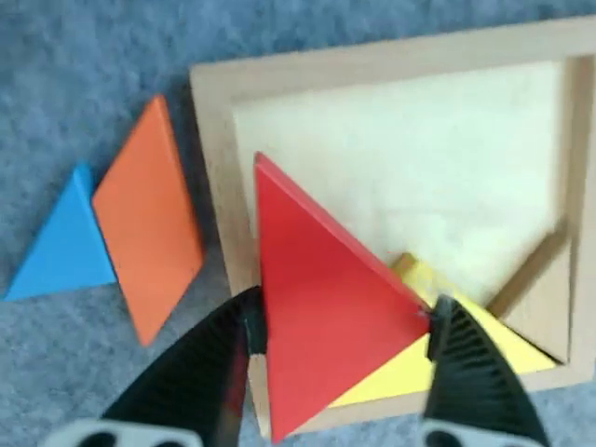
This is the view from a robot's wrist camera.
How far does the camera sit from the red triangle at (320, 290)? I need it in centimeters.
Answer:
Approximately 11.2 cm.
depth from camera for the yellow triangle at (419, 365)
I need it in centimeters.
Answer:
The camera is 14.4 cm from the yellow triangle at (419, 365).
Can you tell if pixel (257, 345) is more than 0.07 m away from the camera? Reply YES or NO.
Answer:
YES
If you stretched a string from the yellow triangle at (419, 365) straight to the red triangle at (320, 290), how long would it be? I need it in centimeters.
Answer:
My estimate is 5.6 cm.
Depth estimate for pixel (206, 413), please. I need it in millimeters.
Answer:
It's about 82 mm away.
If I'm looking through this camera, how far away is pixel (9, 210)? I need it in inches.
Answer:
Roughly 4.9 in from the viewpoint.
